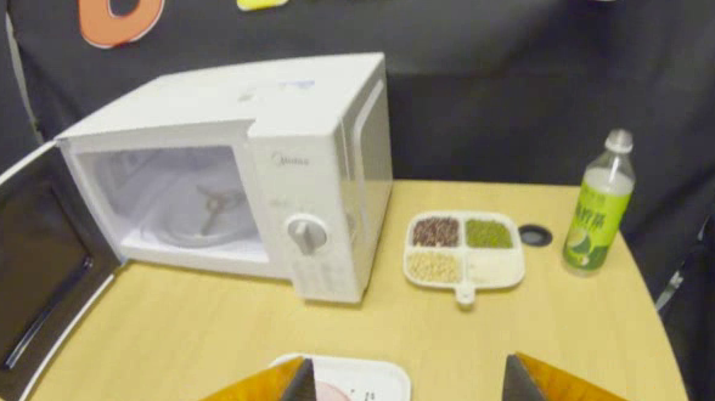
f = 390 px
Operator: For my lab report, what is the width of the divided snack tray seen at <462, 249>? Reply in plain English.
Robot: It measures about 0.161m.
Operator: Depth of the green bottle seen at <597, 207> from the viewer? Reply in plain English.
Robot: 0.392m from the camera.
Operator: What distance is the small dark cap seen at <535, 235> from the camera at? Reply in plain English.
Robot: Roughly 0.547m from the viewpoint.
Operator: camera to the divided snack tray seen at <462, 249> distance pls
Reply in plain English.
Robot: Somewhere near 0.520m.
